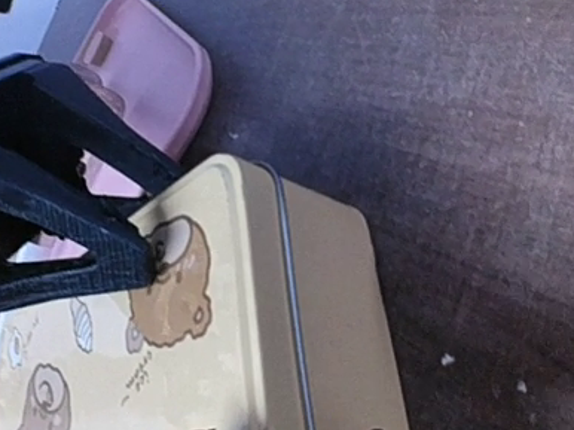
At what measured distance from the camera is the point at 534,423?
101 millimetres

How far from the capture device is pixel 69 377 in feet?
0.503

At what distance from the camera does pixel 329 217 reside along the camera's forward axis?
133 millimetres

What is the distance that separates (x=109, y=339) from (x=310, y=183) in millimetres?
83

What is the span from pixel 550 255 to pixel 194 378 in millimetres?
87

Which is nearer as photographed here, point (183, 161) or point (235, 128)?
point (235, 128)

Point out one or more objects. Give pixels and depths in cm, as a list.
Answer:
- tin [244, 350]: 9.8 cm

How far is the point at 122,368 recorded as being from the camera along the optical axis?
13.0cm

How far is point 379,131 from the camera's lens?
156mm

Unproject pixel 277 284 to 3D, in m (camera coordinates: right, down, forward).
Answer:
(-0.002, 0.015, 0.107)

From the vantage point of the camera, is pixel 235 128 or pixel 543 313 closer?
pixel 543 313

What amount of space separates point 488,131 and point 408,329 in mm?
58

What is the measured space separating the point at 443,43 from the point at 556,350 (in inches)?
3.77

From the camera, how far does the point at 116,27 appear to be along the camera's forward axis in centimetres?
35.9

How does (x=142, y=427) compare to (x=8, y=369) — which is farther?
(x=8, y=369)

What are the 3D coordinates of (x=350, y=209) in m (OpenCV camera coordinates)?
(0.018, -0.002, 0.143)

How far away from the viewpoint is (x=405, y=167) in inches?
5.75

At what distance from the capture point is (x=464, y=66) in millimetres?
139
